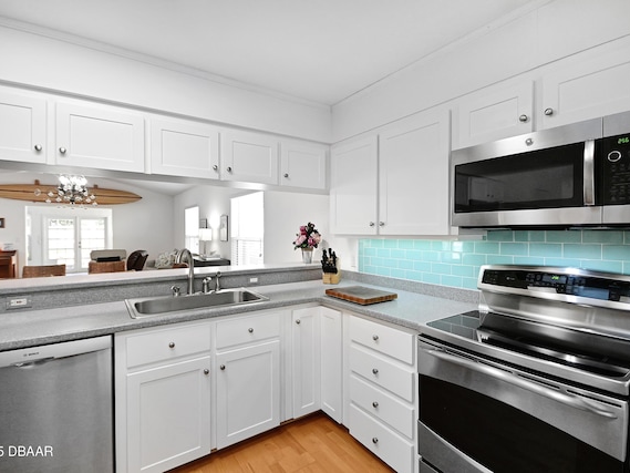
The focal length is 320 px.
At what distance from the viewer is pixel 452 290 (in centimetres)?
206

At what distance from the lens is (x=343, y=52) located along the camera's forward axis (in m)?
1.94

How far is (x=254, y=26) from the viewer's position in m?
1.69

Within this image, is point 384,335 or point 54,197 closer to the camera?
point 384,335

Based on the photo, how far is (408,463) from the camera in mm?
1614

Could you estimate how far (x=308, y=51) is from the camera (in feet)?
6.33

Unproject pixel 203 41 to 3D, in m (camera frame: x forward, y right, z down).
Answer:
(1.83, -0.65, -1.13)

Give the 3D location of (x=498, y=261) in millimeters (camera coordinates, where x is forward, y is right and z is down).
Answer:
(1832, 1074, 148)

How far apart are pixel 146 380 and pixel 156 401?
13 centimetres

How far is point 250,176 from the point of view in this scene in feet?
7.74

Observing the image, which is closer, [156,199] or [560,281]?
[560,281]

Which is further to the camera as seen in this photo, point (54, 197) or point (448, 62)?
point (54, 197)

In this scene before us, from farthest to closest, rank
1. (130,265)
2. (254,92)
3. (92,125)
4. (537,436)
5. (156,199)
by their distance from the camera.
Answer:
(156,199) → (130,265) → (254,92) → (92,125) → (537,436)

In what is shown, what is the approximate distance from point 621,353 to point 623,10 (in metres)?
1.33

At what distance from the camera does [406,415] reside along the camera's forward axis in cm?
162

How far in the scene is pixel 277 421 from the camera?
6.77 feet

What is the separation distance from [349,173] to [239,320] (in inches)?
54.8

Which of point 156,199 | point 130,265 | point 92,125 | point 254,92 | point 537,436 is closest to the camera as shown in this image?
point 537,436

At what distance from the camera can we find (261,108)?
7.92ft

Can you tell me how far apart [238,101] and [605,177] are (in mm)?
2147

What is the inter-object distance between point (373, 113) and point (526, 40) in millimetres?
1007

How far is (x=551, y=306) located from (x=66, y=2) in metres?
2.75

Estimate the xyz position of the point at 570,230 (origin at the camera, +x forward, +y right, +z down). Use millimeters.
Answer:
(1553, 1269, -28)
